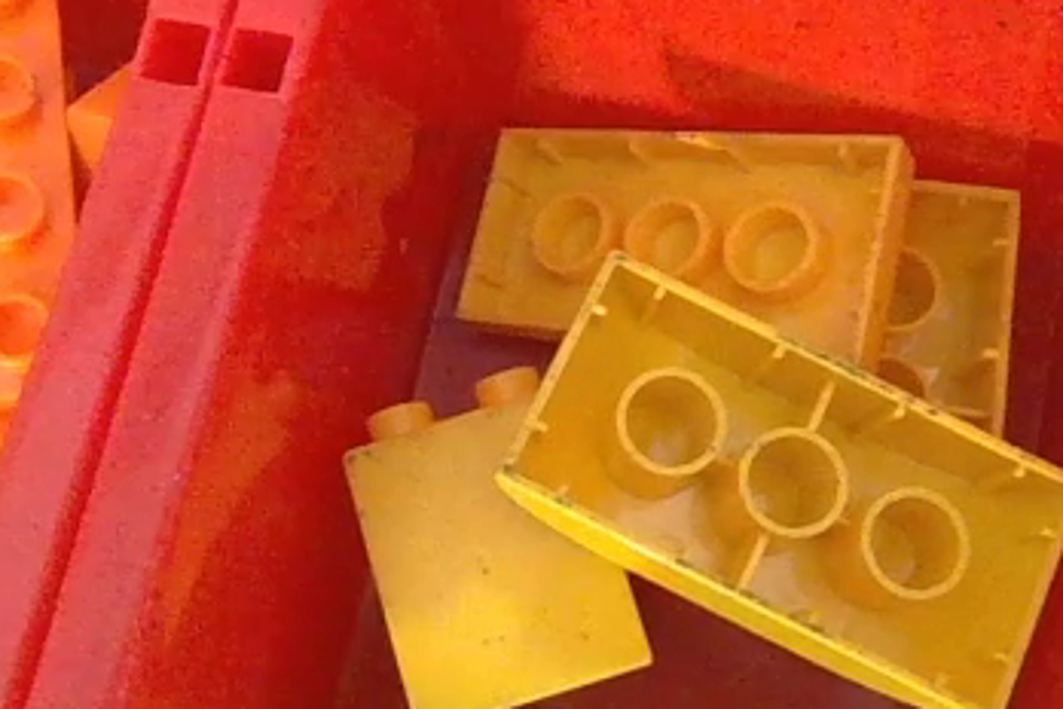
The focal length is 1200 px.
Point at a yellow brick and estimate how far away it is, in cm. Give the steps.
Position in the image: (508, 618)
Opposite edges: (451, 418), (536, 699)
Size in the image = sqrt((536 - 451)^2 + (699 - 418)^2) = 294 px
Physical size: about 3.8 cm
Depth = focal length * physical size / size in the image = 1200 * 3.8 / 294 = 15.5 cm
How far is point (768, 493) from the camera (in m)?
0.143
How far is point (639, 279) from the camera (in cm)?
14.4
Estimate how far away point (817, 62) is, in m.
0.147
